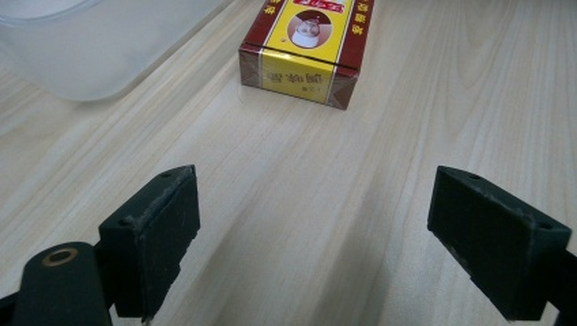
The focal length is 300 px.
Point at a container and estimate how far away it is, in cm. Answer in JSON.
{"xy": [80, 45], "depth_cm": 11.1}
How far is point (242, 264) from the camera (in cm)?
11.5
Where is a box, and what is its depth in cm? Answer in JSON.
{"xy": [301, 50], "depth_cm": 14.3}
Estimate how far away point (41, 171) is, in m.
0.128
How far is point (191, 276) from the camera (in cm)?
11.2
